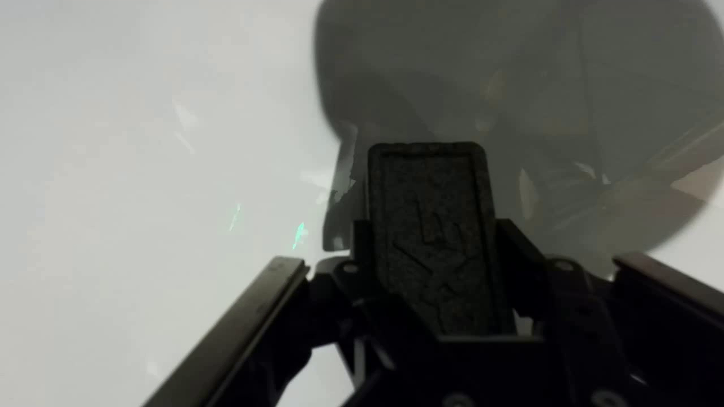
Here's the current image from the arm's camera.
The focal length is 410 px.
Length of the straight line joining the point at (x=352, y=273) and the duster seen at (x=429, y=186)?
The actual distance between the point at (x=352, y=273) and the duster seen at (x=429, y=186) is close to 0.063 metres.

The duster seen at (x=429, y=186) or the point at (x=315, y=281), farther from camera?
Between the duster seen at (x=429, y=186) and the point at (x=315, y=281), the one lying at greater depth is the duster seen at (x=429, y=186).

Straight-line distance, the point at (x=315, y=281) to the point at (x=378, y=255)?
The point at (x=315, y=281) and the point at (x=378, y=255) sit about 0.032 metres from each other.

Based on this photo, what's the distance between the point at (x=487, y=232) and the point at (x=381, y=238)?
Taking depth into account, the point at (x=487, y=232) and the point at (x=381, y=238) are 0.041 metres apart.

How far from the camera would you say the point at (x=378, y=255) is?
From the look of it, the point at (x=378, y=255) is 0.149 metres from the camera.

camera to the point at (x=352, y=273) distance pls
The point at (x=352, y=273) is at a depth of 0.120 metres.

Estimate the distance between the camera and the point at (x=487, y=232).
In camera coordinates, the point at (x=487, y=232) has a depth of 0.158 metres.

